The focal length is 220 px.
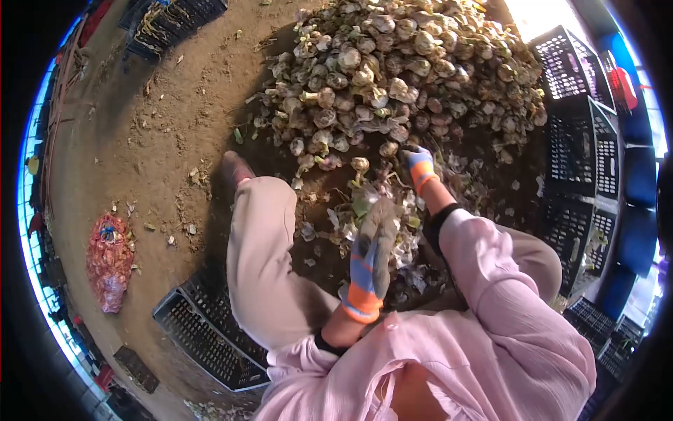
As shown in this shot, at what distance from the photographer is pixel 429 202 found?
0.388 metres

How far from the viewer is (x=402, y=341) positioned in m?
0.188

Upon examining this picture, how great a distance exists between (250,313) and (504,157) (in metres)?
0.789

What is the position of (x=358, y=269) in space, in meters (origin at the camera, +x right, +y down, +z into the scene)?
(0.015, 0.073, 0.251)

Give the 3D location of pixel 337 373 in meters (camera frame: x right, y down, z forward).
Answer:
(-0.010, 0.196, 0.200)

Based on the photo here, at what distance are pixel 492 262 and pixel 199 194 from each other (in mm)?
813

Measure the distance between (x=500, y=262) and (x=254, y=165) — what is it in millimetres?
657

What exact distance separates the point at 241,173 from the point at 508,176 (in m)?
0.862

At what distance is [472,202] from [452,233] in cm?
37.0

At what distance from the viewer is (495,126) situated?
52.9 cm

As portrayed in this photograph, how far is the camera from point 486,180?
611 mm

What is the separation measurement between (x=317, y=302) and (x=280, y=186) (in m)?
0.314

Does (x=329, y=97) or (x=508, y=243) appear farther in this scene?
(x=329, y=97)

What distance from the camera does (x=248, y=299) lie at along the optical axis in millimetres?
257

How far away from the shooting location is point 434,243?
385 millimetres

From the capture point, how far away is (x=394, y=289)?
681 millimetres

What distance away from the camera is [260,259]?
1.015 ft

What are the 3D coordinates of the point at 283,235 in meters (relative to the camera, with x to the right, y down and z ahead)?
(-0.125, 0.052, 0.414)

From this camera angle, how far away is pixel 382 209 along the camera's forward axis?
0.289 metres
